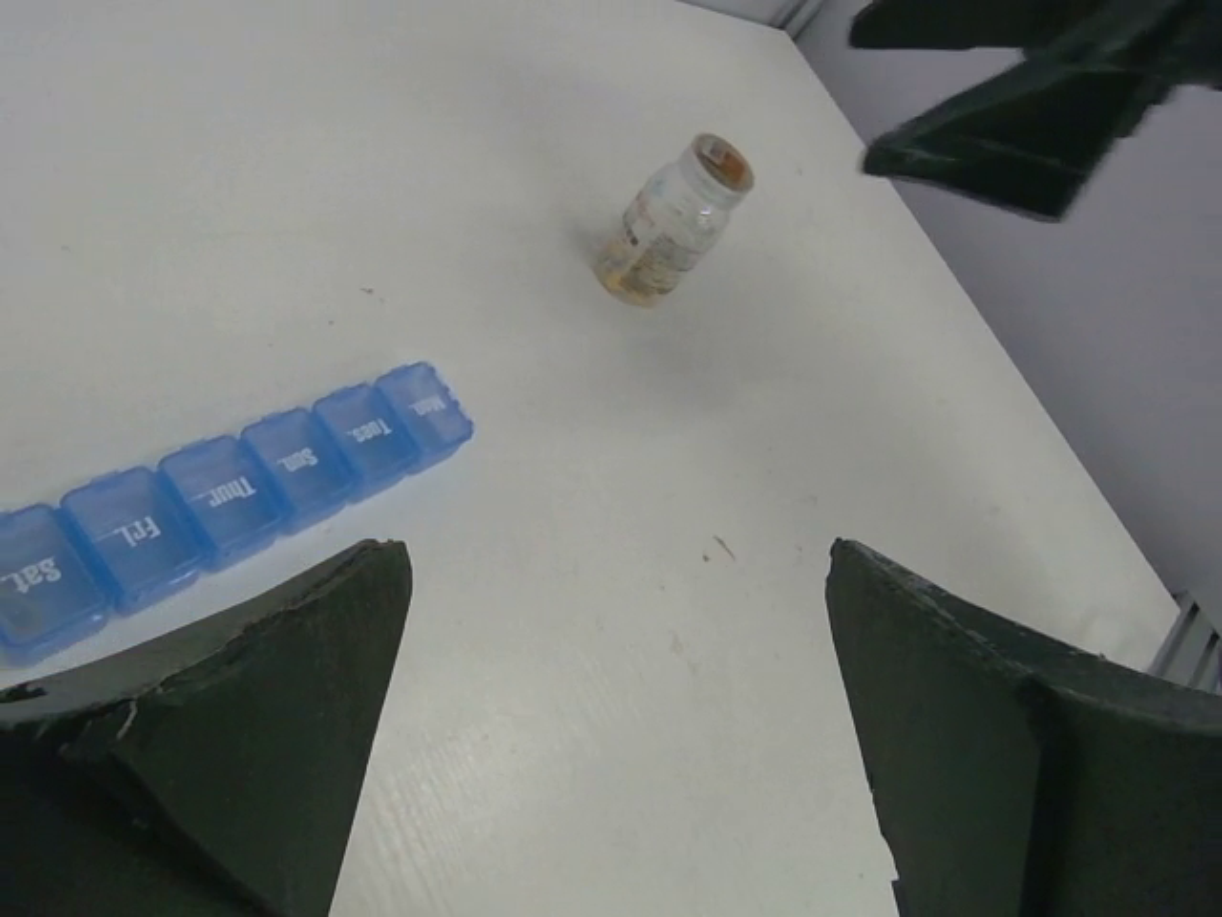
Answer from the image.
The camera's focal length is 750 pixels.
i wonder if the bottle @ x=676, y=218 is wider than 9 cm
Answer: No
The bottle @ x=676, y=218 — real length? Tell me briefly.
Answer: Tip to tip, the bottle @ x=676, y=218 measures about 10.2 cm.
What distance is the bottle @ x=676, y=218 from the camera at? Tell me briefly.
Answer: Along the camera's viewing axis, the bottle @ x=676, y=218 is 39.6 cm out.
